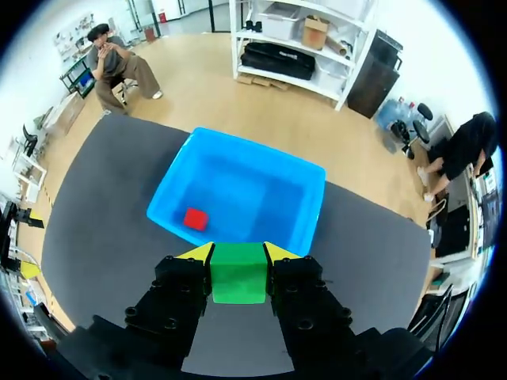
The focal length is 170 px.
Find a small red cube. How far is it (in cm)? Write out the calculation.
Location: (196, 219)
Opposite edges: (185, 216), (207, 223)
Span in the image = √((207 - 185)² + (223 - 216)²) = 23 px
Real span ≈ 3.5 cm
Distance from the camera = focal length · real span / span in the image = 170 · 3.5 / 23 = 25.9 cm
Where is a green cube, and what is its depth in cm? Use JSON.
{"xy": [238, 265], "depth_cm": 8.9}
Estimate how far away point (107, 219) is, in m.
0.27
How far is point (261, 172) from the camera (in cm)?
30.2
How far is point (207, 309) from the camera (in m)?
0.22
